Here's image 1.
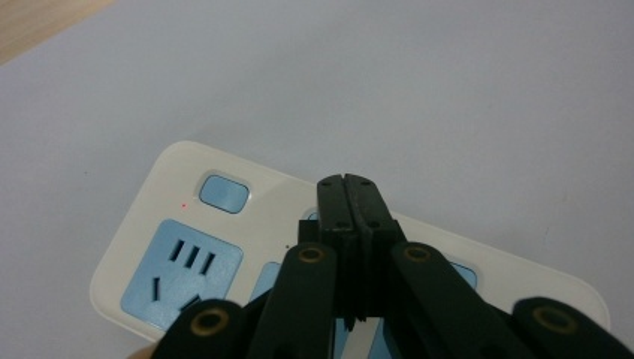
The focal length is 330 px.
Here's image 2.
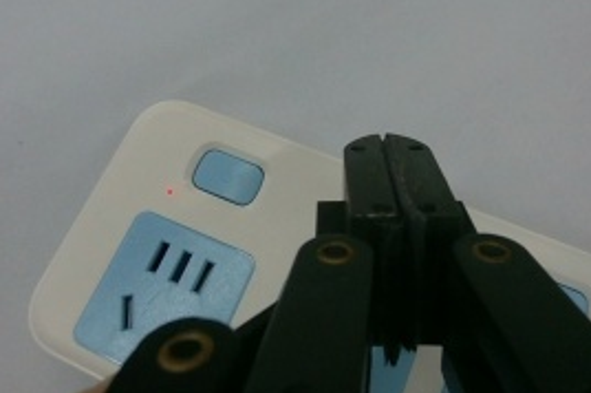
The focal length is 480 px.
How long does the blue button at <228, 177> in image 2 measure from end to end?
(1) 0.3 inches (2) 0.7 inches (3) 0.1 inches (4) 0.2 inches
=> 2
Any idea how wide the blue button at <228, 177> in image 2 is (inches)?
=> 0.5 inches
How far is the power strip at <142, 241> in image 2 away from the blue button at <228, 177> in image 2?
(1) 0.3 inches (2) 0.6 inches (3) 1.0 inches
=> 3
